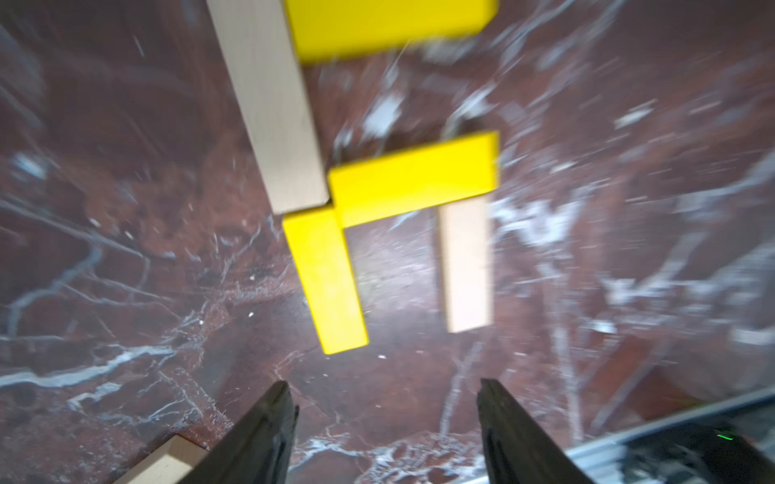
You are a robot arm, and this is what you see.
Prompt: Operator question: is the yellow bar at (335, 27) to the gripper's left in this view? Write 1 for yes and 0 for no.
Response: 1

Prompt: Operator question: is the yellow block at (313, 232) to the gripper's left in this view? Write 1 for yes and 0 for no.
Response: 1

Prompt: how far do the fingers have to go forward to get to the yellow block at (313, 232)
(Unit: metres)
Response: roughly 0.075 metres

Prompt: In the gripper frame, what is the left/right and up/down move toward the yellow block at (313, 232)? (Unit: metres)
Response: left by 0.041 metres; up by 0.023 metres

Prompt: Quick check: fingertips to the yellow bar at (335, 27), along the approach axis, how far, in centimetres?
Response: roughly 8.5 centimetres

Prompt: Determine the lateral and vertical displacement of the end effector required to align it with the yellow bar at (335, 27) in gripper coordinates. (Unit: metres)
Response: left by 0.023 metres; up by 0.113 metres

